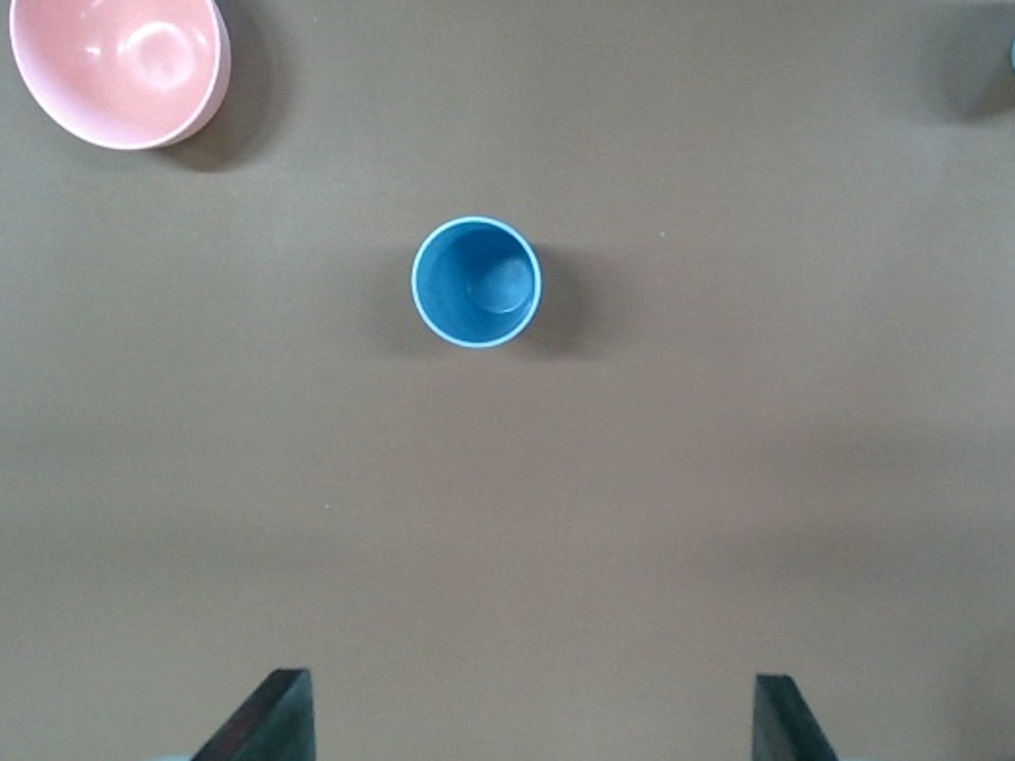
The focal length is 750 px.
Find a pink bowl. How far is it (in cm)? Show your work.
Location: (117, 33)
Endpoints: (14, 50), (229, 50)
Size in the image = 229 − 14 = 215 px
Real size ≈ 14.0 cm
Depth = focal length × real size / size in the image = 750 × 14.0 / 215 = 48.8 cm
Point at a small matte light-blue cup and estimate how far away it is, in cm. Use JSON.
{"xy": [475, 266], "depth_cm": 54.9}
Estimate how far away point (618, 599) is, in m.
0.610
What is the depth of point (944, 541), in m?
0.596
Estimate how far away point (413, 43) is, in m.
0.527
